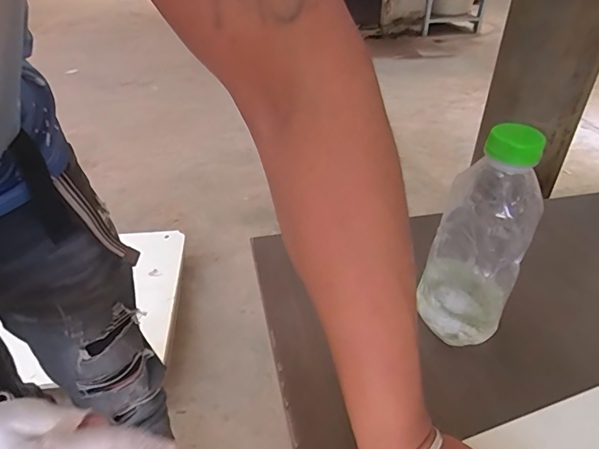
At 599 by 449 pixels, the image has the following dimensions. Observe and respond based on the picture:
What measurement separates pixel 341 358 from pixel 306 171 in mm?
127

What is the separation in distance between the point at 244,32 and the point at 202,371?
107.9 cm

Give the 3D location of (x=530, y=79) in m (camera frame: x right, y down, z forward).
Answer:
(0.382, -0.239, 0.714)

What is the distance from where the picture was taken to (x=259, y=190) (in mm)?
1838

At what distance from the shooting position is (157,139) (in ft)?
7.122

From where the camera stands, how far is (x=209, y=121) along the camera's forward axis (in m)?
2.360

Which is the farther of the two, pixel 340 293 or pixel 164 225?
pixel 164 225

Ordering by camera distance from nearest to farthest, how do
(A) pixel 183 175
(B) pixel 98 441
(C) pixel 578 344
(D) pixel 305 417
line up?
(B) pixel 98 441, (D) pixel 305 417, (C) pixel 578 344, (A) pixel 183 175

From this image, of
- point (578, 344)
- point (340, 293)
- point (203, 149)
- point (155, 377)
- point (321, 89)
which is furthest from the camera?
point (203, 149)

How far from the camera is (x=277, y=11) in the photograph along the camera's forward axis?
0.694ft

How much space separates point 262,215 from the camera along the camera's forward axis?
1671 mm

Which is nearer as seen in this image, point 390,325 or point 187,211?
point 390,325

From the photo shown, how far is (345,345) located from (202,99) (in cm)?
244.9

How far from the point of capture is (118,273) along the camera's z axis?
59.3 cm

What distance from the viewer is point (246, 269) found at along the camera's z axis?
1430 millimetres

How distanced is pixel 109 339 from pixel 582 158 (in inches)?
86.11

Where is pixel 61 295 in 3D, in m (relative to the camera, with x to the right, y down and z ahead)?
(-0.300, 0.090, 0.545)

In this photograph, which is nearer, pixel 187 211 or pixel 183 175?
pixel 187 211

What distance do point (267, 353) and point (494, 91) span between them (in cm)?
85.1

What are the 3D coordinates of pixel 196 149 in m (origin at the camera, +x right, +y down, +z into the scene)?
(-0.516, -0.378, 2.170)

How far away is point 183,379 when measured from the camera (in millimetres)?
1126

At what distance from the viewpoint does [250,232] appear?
5.243 ft

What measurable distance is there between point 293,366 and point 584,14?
0.684 m
